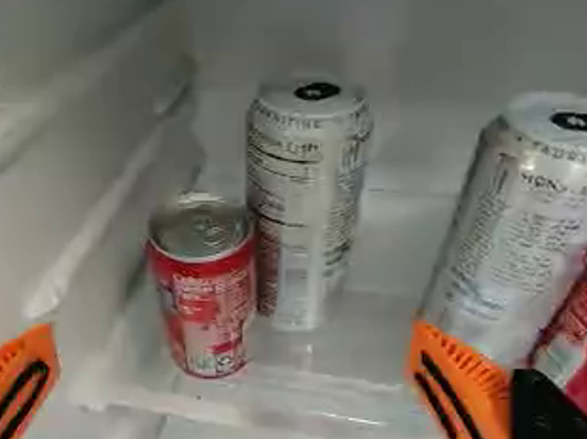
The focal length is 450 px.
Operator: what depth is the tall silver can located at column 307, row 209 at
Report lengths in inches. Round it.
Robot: 9 inches
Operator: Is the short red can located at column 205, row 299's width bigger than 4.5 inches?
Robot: no
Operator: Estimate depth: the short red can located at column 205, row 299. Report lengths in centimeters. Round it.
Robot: 23 centimeters
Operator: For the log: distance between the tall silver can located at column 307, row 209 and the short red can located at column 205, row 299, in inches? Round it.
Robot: 3 inches
